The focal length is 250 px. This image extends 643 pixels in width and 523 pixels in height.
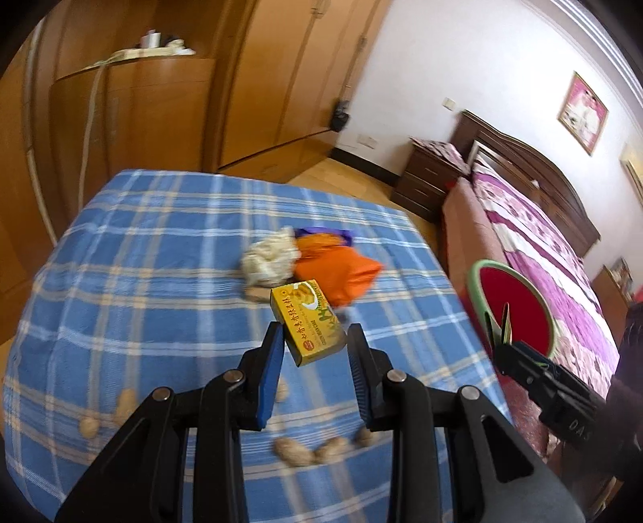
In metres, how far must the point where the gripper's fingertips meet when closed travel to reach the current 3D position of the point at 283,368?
0.085

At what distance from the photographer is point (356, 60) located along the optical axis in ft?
4.283

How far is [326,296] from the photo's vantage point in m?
0.223

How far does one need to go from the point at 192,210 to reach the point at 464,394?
0.338 meters

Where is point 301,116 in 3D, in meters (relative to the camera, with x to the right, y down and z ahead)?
(-0.092, -0.806, 1.156)

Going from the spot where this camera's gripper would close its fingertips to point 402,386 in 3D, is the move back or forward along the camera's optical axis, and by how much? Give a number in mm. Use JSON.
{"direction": "back", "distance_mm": 60}

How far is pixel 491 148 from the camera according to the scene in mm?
1538

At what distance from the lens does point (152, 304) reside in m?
0.189

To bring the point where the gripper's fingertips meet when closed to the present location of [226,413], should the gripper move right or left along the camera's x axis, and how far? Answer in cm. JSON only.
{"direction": "left", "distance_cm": 2.7}

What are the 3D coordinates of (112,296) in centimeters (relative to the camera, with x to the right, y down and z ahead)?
(-19.8, 2.9, 17.5)

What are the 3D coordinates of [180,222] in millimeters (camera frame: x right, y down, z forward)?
(-173, -55, 273)

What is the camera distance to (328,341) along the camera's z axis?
0.116 m

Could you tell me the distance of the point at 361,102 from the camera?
1.794 meters

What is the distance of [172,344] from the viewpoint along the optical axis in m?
0.173

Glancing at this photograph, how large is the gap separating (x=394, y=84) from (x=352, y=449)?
90.16 inches

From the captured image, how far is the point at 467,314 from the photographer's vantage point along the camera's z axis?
1.054ft

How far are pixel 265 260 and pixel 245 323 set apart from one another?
62 millimetres

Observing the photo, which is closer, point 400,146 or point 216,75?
point 216,75

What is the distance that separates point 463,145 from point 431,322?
2.066 meters

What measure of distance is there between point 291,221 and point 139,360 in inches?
10.21

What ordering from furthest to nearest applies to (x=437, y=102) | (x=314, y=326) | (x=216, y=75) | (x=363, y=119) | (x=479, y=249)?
(x=363, y=119), (x=437, y=102), (x=479, y=249), (x=216, y=75), (x=314, y=326)

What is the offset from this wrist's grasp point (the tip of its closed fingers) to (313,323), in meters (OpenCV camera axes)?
(-0.002, -0.006, -0.010)

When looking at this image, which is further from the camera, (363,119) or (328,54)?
(363,119)

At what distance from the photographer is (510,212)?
50.88 inches

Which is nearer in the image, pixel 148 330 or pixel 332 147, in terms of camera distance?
pixel 148 330

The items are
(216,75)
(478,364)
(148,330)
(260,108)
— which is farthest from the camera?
(260,108)
